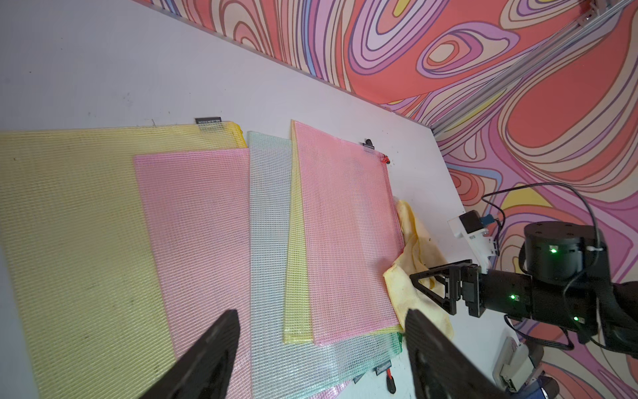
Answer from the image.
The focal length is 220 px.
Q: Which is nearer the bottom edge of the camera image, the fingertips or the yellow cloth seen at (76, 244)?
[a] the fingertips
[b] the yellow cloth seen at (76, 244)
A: [a] the fingertips
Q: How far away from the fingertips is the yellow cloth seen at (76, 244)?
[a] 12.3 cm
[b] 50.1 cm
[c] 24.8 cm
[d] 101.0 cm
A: [c] 24.8 cm
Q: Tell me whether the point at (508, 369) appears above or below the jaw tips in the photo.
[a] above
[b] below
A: [b] below
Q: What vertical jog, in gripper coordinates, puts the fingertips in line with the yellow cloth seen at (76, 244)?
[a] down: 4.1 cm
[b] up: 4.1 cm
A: [a] down: 4.1 cm
